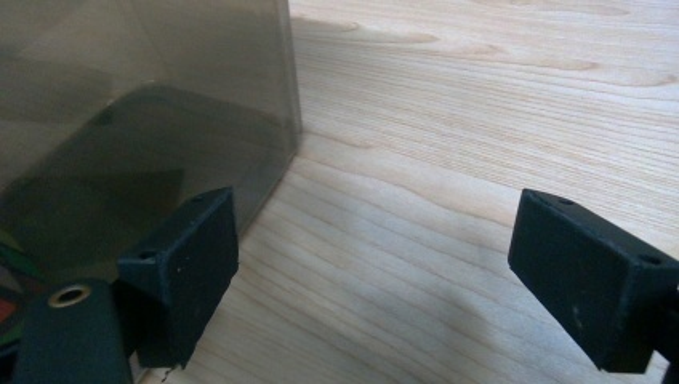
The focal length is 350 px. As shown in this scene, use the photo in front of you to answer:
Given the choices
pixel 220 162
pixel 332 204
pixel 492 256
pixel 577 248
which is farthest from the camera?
pixel 332 204

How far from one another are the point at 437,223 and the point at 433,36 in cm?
13.0

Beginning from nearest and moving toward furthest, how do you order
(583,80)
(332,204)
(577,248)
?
(577,248) → (332,204) → (583,80)

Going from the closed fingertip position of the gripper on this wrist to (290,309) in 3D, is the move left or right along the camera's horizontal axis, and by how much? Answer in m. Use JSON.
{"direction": "left", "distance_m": 0.026}

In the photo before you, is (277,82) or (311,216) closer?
(277,82)

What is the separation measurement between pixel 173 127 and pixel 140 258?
3.5cm

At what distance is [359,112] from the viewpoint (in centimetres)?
17.5

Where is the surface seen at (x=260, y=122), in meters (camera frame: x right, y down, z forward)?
(-0.025, -0.022, 0.112)

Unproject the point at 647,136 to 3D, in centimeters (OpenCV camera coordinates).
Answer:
(13.2, -2.3, 14.8)

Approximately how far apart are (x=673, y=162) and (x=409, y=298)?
12.2cm

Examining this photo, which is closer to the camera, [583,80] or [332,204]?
[332,204]

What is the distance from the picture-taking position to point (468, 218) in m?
0.134

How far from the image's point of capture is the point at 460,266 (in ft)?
0.405

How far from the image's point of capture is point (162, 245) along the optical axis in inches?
2.56

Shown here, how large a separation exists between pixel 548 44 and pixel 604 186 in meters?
0.098

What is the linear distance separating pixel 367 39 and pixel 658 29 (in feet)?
0.520

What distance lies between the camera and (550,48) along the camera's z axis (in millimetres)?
189

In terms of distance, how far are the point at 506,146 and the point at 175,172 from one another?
13.3 centimetres

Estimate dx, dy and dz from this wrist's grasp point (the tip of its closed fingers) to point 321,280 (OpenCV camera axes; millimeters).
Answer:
(-15, 26, 13)

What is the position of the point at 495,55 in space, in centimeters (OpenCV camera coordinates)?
(8.6, -7.5, 19.1)

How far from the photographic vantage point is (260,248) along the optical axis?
13.6 cm

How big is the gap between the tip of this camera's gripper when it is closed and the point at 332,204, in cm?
3.4

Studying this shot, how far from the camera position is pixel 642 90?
16.4cm

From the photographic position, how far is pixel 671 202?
5.09 inches

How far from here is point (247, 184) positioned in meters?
0.122

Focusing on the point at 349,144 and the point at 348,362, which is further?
the point at 349,144

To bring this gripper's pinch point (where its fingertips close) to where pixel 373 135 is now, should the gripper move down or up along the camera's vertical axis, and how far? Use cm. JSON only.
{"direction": "up", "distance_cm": 3.3}
